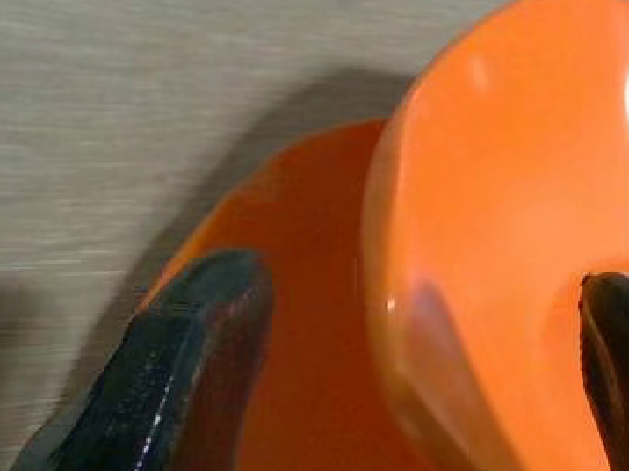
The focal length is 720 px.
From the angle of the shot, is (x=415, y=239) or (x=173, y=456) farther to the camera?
(x=415, y=239)

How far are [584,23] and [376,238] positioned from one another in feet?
0.35

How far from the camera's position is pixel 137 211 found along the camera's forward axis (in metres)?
0.21

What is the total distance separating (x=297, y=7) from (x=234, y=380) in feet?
0.77

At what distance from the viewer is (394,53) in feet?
0.92

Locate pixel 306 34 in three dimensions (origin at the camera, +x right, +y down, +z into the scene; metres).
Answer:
(-0.003, -0.079, 0.281)

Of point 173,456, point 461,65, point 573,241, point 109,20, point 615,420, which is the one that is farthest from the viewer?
point 109,20

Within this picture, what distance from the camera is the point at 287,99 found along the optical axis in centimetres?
25.2

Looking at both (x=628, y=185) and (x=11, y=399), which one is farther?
(x=628, y=185)

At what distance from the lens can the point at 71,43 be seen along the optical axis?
0.25m

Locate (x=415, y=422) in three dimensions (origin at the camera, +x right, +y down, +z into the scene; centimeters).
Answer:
(1.4, 2.6, 9.9)

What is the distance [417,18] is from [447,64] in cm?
16.4

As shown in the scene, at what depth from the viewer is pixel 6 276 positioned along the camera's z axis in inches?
7.25

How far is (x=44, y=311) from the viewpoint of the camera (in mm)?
178

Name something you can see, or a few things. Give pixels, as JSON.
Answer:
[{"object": "orange bowl", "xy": [533, 195]}]

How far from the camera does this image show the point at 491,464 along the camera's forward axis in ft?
0.32

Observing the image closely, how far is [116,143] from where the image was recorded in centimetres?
22.4

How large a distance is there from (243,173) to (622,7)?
11.9 cm
